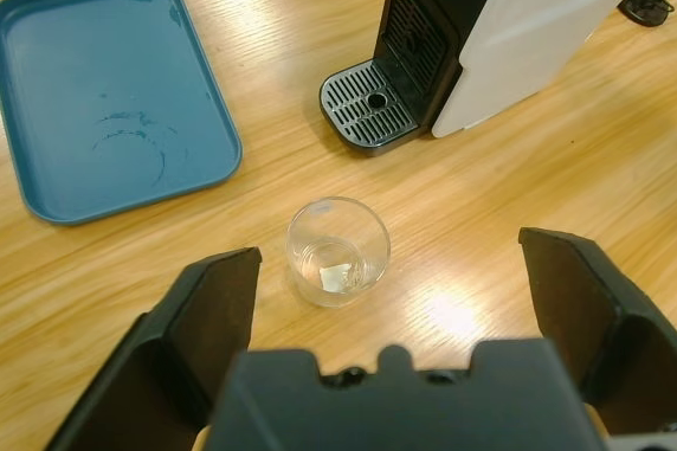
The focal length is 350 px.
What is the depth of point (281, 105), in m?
0.344
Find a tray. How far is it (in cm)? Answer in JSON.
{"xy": [117, 121], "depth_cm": 30.3}
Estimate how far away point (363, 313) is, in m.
0.318
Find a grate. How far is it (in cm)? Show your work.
Position in the image: (361, 104)
Opposite edges: (340, 73), (387, 142)
Apparent size = sqrt((387 - 340)^2 + (142 - 73)^2) = 83 px
True size ≈ 8.2 cm
Distance = focal length * true size / apparent size = 350 * 8.2 / 83 = 34.6 cm
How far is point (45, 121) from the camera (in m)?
0.289
